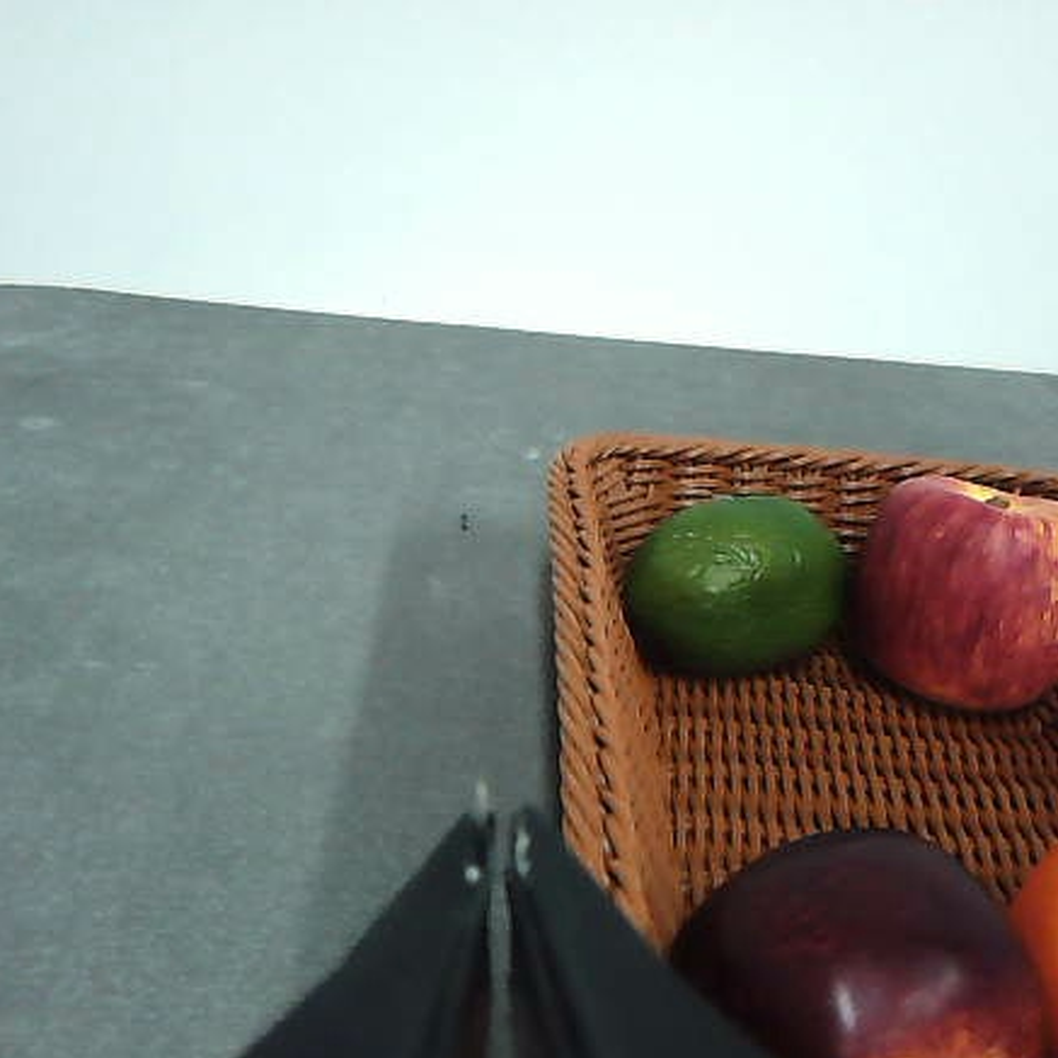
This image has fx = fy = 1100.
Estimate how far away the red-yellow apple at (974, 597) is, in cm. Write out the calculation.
True span ≈ 6.7 cm
Edge pixels: (951, 702), (998, 492)
Span in the image = √((998 - 951)² + (702 - 492)²) = 215 px
Depth = focal length × true span / span in the image = 1100 × 6.7 / 215 = 34.3 cm
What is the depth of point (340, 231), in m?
0.695
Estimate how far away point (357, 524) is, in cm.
46.7
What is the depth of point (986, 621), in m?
0.328
